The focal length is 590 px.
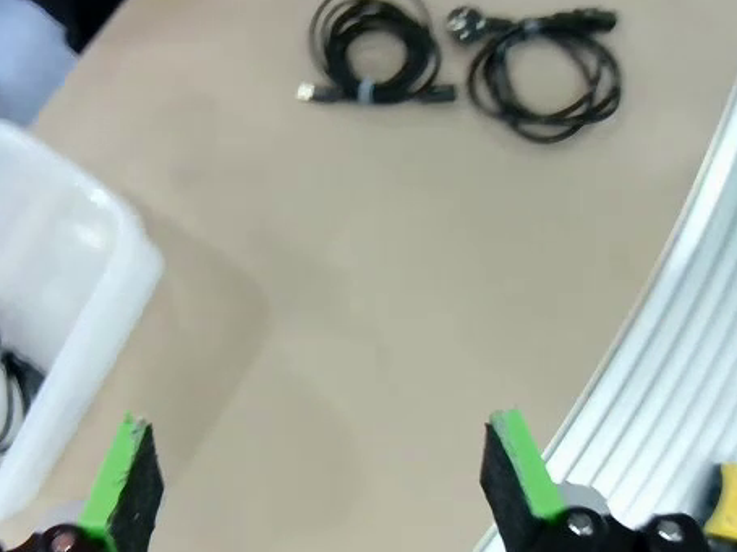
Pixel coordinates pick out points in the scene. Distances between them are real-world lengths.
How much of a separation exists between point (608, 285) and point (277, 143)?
319 millimetres

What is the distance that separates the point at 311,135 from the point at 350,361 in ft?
0.671

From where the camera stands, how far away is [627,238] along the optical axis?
0.484 meters

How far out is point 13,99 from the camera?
1.556 m

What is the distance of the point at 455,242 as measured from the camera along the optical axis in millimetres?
494

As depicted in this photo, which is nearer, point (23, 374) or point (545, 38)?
point (23, 374)

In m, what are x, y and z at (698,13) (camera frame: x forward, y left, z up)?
(0.515, -0.357, 0.276)

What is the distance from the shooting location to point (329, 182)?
511 mm

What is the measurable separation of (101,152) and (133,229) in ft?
0.606

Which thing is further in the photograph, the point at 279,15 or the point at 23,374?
the point at 279,15

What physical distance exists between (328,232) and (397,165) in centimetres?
8.5

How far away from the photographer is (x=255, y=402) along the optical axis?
0.485 metres

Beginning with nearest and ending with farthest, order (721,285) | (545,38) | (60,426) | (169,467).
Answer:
(60,426), (169,467), (545,38), (721,285)

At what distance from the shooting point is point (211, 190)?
1.700ft

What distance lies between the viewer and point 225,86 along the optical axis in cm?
53.4

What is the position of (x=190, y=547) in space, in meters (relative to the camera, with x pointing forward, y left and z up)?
(0.468, 0.155, -0.243)

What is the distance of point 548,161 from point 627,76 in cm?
12.8

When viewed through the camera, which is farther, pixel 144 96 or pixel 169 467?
pixel 144 96

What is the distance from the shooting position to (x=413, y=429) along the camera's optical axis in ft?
1.550

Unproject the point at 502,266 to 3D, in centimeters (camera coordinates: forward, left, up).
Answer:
(48.9, -11.4, 0.8)

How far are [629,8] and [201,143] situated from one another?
0.451m

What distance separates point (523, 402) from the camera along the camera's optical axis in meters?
0.469

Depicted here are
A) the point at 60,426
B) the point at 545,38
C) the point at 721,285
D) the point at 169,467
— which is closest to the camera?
the point at 60,426
